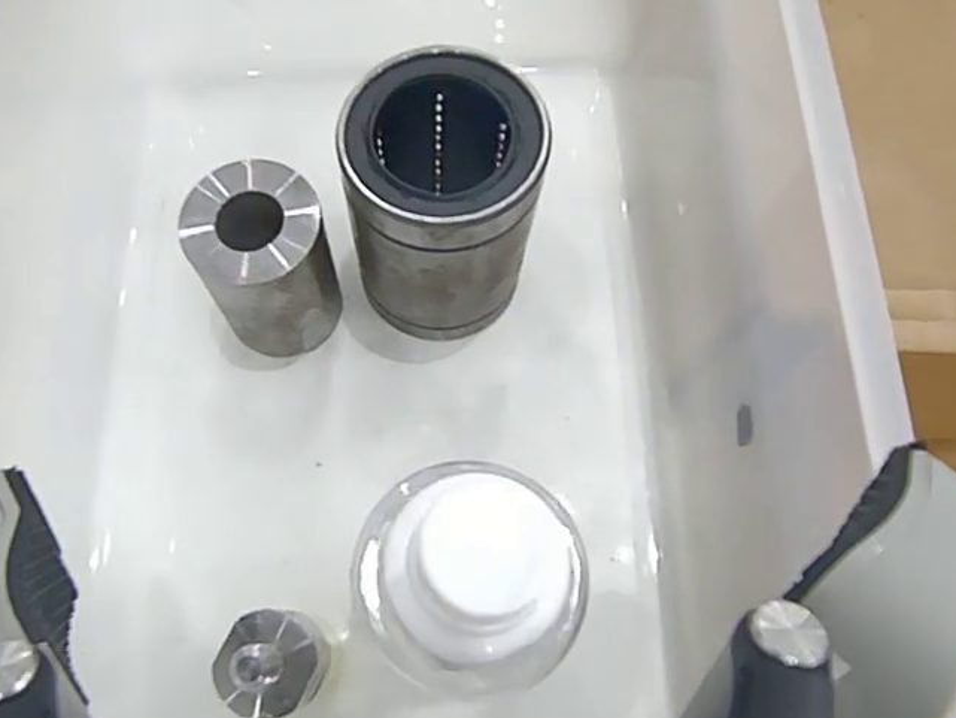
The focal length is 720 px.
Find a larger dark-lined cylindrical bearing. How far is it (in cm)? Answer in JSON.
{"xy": [440, 139], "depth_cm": 18.8}
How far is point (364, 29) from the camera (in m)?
0.24
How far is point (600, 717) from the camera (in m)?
0.20
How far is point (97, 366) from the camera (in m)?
0.23
